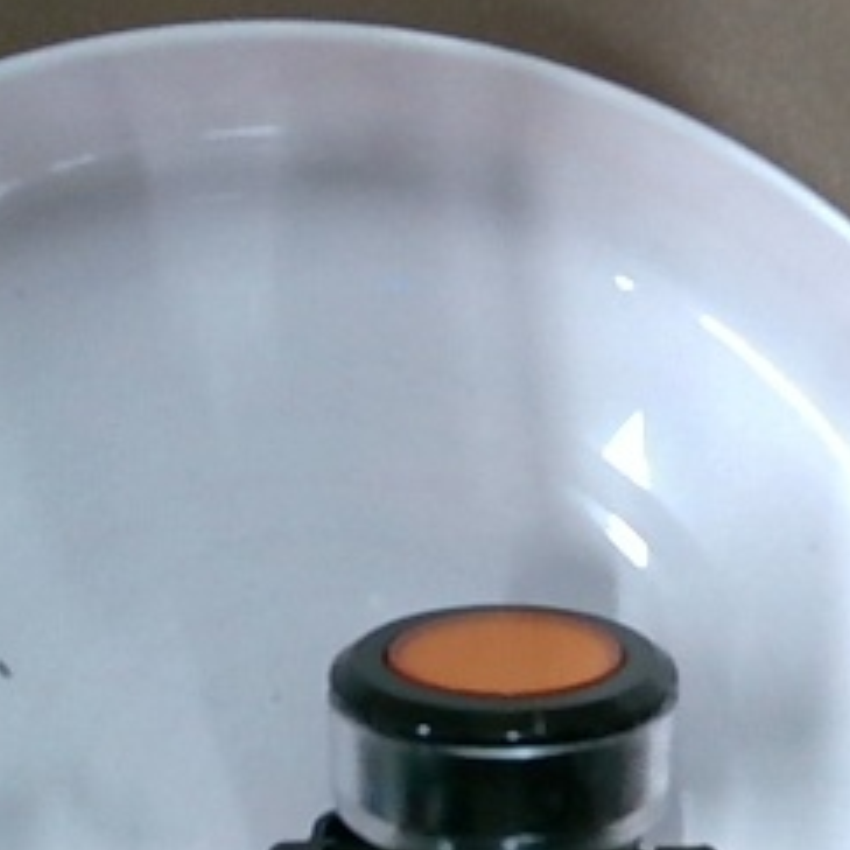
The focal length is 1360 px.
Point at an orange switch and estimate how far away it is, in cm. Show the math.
Pixel: (501, 750)
Edges: (334, 738), (669, 738)
Span in pixels = 669 - 334 = 335 px
True span ≈ 3.2 cm
Distance from the camera = focal length · true span / span in pixels = 1360 · 3.2 / 335 = 13.0 cm
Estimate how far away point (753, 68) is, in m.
0.153
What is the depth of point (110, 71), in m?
0.132
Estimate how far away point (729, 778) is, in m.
0.161
